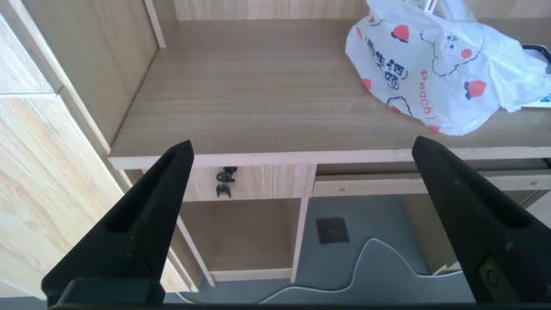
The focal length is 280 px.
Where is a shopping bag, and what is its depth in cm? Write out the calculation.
Pixel: (439, 70)
Edge pixels: (364, 17), (521, 107)
Size in the image = √((521 − 364)² + (107 − 17)²) = 181 px
Physical size ≈ 26.5 cm
Distance = focal length × physical size / size in the image = 280 × 26.5 / 181 = 41.0 cm
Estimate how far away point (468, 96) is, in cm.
37.4
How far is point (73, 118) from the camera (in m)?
0.362
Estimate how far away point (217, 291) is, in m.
0.957
